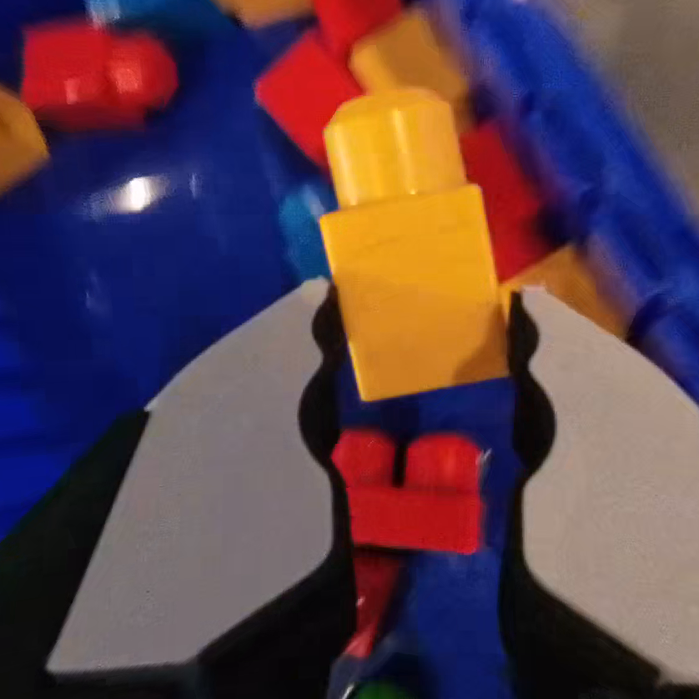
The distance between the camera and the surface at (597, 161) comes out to sixteen centimetres.
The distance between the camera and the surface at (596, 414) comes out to nine centimetres.
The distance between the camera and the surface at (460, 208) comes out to twelve centimetres.
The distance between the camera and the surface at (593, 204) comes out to seventeen centimetres.
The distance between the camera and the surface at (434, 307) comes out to thirteen centimetres.
